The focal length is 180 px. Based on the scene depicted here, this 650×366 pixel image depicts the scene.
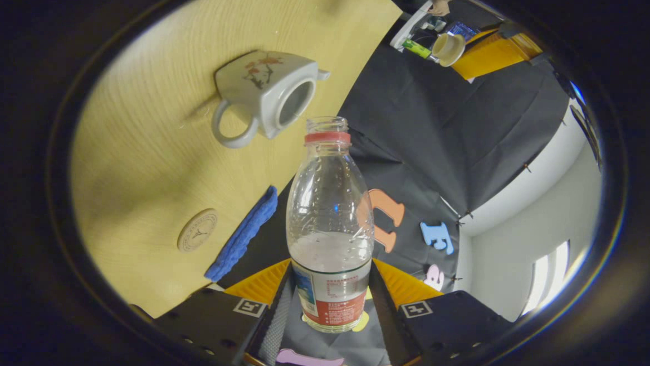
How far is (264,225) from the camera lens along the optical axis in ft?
2.137

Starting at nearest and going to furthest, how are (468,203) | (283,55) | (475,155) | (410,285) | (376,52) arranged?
(410,285), (283,55), (376,52), (475,155), (468,203)

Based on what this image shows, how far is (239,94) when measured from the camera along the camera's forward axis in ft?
0.322

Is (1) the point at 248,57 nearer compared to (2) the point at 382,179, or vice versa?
(1) the point at 248,57

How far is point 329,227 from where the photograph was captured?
0.317 ft

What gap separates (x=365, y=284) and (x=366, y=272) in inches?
0.51

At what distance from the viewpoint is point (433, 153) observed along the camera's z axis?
3.420ft

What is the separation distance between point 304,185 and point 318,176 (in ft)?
0.034

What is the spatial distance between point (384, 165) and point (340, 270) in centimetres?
109.7

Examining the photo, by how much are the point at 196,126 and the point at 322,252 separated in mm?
165

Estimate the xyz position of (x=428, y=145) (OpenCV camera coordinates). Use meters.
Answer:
(0.681, -0.283, 1.015)

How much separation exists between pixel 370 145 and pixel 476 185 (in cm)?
102.9

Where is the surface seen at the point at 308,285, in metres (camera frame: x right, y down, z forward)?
(-0.012, 0.077, 0.100)

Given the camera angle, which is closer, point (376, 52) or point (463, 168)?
point (376, 52)

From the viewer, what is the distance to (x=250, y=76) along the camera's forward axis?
0.094 metres

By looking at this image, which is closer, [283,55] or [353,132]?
[283,55]

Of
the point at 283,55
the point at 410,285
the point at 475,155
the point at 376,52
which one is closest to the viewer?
the point at 410,285

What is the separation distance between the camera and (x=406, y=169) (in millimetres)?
1209

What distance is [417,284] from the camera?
0.268 feet

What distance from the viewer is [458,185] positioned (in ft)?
3.821

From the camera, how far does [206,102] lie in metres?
0.120

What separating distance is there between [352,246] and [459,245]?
1706 mm

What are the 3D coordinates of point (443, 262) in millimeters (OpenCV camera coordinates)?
(852, 665, 973)
